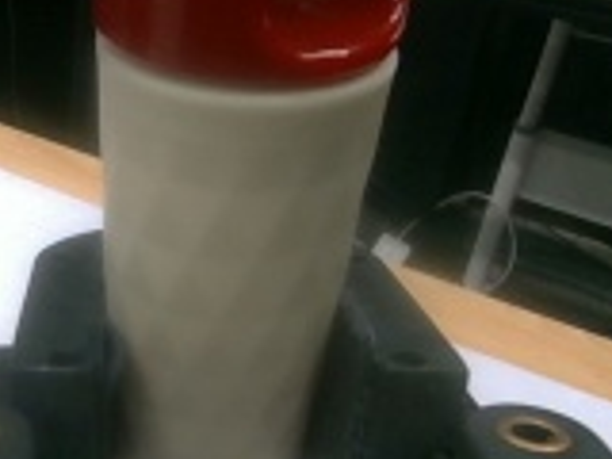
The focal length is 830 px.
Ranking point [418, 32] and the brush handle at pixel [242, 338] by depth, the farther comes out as point [418, 32].
